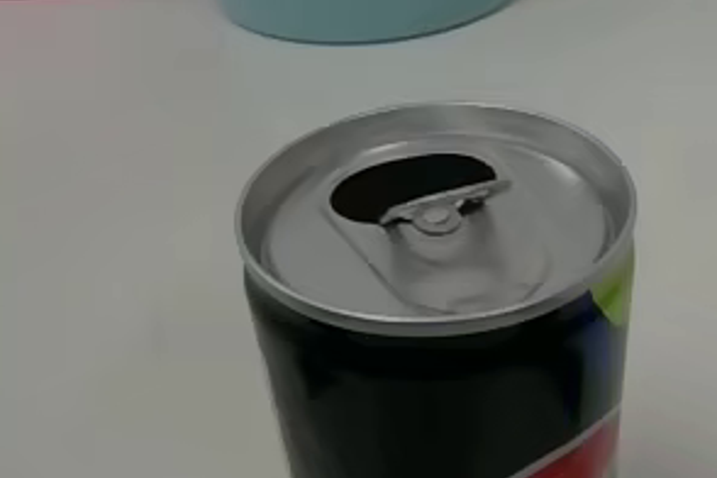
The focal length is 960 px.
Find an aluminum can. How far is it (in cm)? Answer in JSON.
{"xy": [445, 442], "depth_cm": 11.7}
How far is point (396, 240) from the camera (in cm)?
12.6
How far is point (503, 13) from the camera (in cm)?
43.7
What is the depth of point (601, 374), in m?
0.123
